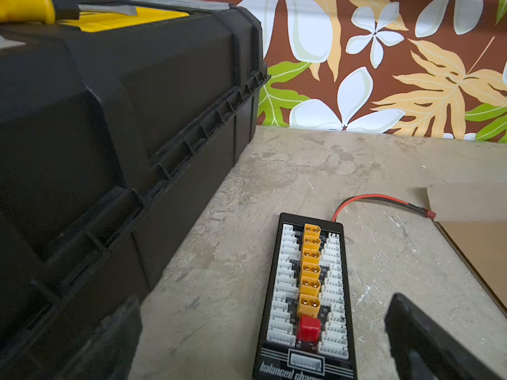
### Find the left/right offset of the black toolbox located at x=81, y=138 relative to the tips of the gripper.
Left: 9 centimeters.

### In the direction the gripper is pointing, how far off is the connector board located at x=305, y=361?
3 centimeters.

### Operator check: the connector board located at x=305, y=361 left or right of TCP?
Right.

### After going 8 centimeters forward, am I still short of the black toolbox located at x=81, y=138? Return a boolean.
False

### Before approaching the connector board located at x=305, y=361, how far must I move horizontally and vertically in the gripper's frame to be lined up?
Right: 3 centimeters; down: 9 centimeters.

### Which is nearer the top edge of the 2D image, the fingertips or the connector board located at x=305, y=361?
The fingertips.

